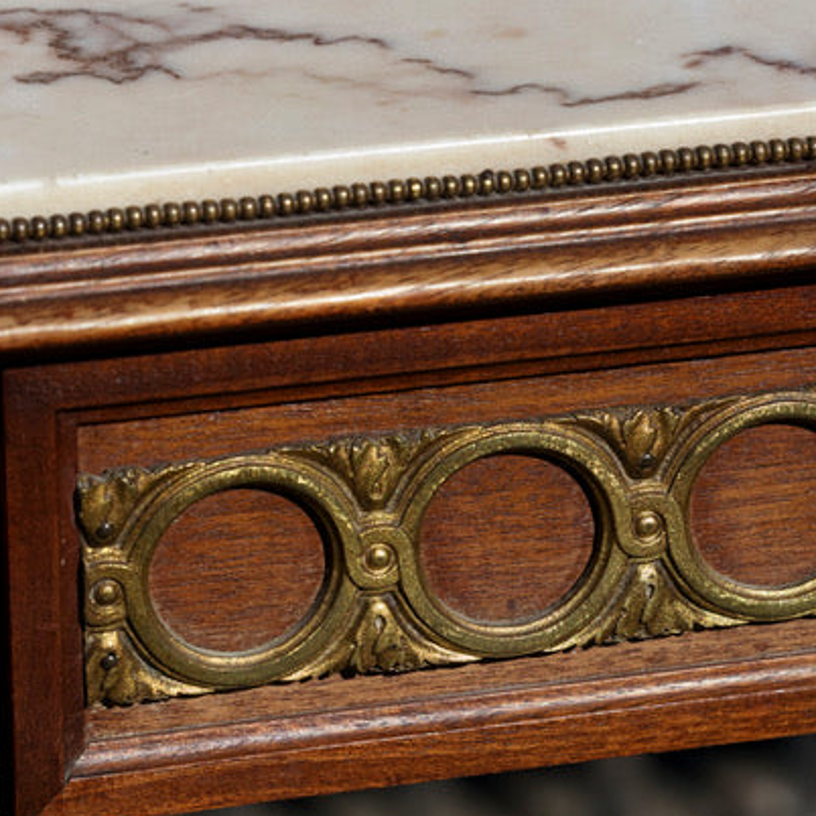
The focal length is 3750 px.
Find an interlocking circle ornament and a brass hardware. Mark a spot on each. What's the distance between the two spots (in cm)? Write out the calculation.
Interlocking circle ornament: pixel (301, 634), depth ≈ 59.0 cm
Brass hardware: pixel (660, 532), depth ≈ 59.5 cm
Offset in the image plane ≈ 5.9 cm
Depth offset = 59.5 − 59.0 = 0.5 cm
Straight-line distance = √(offset in the image plane² + depth offset²) = √(5.9² + 0.5²) = 5.9 cm
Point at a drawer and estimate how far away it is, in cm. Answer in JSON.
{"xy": [743, 512], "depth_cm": 60.2}
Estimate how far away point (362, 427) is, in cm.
57.8
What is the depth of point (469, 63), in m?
0.565
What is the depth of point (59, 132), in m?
0.548
